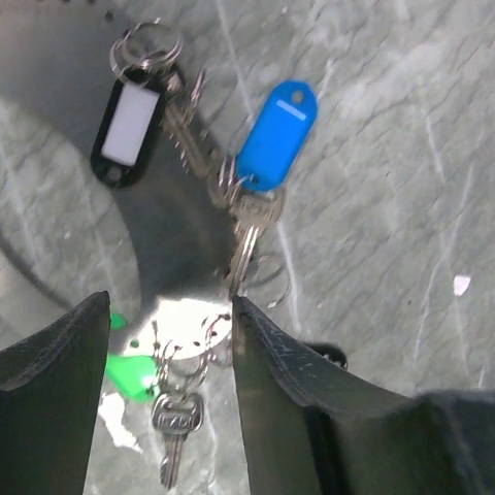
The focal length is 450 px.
The horizontal direction the blue-tagged key at (276,135) must move in the image to reach the green-tagged key at (132,376) is left.
Toward the blue-tagged key at (276,135), the green-tagged key at (132,376) must move in the image in this vertical direction: up.
